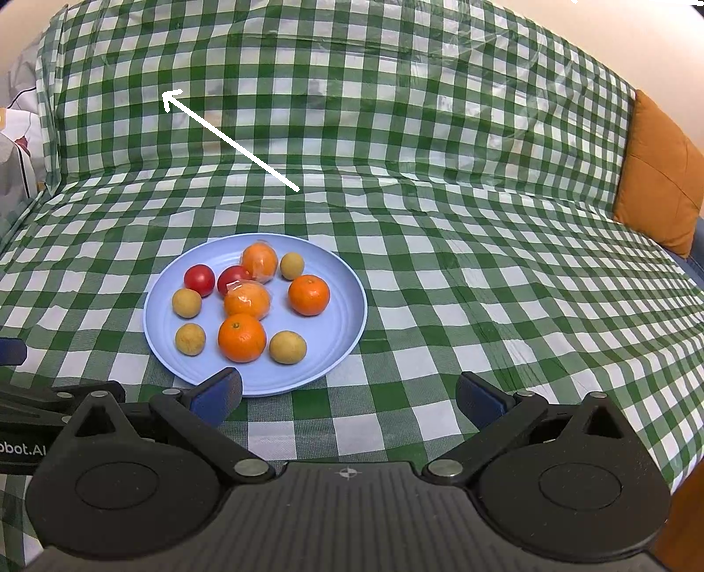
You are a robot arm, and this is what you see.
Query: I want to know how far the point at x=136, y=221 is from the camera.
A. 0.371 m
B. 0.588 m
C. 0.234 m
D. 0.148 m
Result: A
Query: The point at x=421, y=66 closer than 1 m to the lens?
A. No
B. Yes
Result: B
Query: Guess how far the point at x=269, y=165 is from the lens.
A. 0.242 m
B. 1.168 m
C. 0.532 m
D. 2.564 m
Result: C
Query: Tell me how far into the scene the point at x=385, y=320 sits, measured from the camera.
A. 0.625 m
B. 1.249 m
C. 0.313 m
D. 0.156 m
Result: C
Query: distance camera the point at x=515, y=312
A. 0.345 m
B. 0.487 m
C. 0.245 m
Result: A
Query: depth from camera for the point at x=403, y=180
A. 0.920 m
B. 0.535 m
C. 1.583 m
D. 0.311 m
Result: B
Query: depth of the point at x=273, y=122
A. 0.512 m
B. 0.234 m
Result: A
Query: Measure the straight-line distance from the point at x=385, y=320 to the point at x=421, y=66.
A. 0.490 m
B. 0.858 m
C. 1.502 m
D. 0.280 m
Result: A
